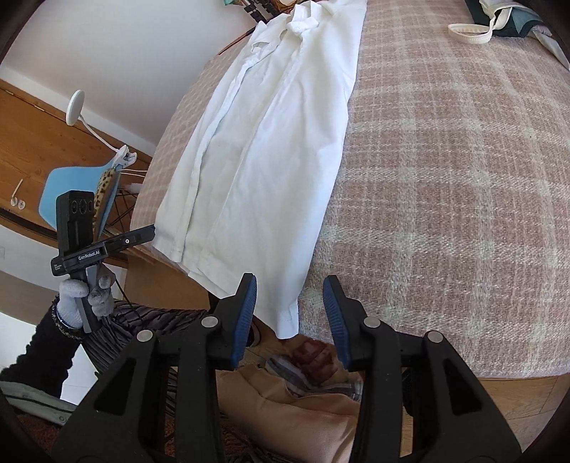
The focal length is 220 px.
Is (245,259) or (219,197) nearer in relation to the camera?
(245,259)

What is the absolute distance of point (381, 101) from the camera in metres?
0.140

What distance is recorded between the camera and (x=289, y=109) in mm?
175

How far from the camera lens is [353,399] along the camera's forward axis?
1.134 ft

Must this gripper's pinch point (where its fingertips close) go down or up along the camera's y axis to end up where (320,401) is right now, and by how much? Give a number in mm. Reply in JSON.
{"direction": "down", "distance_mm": 304}

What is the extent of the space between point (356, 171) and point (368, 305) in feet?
0.284

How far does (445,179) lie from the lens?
0.338 ft

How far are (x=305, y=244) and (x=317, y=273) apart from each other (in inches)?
0.82

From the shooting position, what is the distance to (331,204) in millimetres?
145

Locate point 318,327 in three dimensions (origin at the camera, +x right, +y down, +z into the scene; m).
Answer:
(0.020, 0.061, 0.128)

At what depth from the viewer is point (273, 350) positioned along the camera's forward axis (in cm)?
54.1

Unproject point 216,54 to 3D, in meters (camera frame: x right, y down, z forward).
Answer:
(-0.244, -0.614, 0.566)

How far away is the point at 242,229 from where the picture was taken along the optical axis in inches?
6.69

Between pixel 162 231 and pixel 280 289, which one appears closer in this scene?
pixel 280 289

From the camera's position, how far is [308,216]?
0.451ft

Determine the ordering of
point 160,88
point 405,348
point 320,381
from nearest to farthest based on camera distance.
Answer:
point 405,348
point 320,381
point 160,88

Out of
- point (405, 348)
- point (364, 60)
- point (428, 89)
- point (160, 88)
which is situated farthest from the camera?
point (160, 88)

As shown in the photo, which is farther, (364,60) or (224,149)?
(224,149)

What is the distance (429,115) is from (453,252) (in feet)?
0.311

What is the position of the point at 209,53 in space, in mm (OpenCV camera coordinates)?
(-271, -624, 566)

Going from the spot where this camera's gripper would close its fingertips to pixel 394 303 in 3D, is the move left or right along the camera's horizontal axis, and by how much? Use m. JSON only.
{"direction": "right", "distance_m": 0.059}

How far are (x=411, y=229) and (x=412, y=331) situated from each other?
0.057m

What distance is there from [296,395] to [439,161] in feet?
1.570

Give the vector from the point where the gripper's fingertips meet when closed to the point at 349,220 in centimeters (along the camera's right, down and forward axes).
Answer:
(3.9, -4.2, 0.6)

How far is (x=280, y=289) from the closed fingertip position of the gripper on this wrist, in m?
0.009

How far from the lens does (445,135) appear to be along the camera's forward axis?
0.106 m

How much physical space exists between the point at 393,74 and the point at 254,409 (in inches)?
20.50
